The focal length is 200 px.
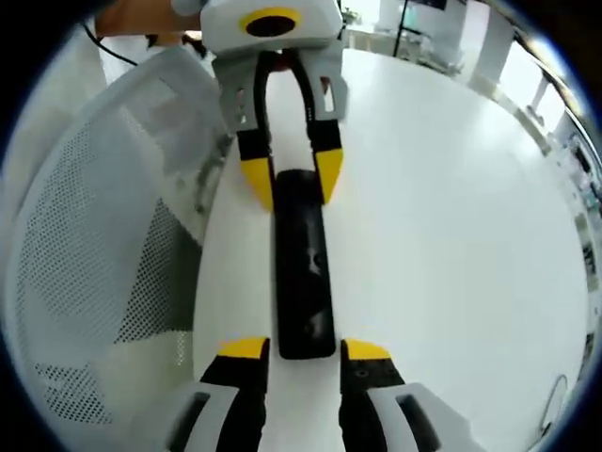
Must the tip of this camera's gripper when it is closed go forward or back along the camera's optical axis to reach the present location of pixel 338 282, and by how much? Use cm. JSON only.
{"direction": "forward", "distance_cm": 3.0}

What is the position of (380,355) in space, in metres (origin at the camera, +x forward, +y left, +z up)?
(0.079, -0.038, -0.056)

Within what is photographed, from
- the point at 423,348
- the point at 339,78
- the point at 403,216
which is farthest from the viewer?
the point at 403,216

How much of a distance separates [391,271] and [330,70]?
17.0 cm

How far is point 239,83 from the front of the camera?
106 mm

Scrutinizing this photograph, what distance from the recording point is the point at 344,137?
0.221 metres

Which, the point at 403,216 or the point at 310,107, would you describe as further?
the point at 403,216

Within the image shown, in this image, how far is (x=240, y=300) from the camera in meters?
0.153

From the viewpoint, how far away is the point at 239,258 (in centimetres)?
16.7

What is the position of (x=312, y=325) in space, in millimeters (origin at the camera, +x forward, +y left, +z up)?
(130, -8, -60)

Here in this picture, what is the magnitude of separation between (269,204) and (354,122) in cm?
17.7

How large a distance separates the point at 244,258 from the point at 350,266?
91mm

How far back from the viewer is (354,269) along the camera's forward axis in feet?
0.529

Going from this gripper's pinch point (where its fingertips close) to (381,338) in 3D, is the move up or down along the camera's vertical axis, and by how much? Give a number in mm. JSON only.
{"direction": "down", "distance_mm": 26}

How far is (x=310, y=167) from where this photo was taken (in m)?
0.201

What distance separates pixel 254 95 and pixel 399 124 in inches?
8.90

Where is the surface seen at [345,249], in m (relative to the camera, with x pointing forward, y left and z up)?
(0.168, -0.038, -0.009)

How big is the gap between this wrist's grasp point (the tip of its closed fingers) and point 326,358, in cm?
3.9

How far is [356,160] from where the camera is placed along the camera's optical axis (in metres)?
0.205

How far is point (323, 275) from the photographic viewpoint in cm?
14.6

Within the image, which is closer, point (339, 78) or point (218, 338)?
point (339, 78)

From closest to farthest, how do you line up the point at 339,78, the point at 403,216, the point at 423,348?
the point at 339,78
the point at 423,348
the point at 403,216

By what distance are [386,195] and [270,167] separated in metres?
0.118

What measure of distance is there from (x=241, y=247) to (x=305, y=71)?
154 mm

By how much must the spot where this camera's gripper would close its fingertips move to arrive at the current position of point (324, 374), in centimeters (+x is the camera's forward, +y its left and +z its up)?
(0.3, -0.6, -5.1)

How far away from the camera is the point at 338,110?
12.2 cm
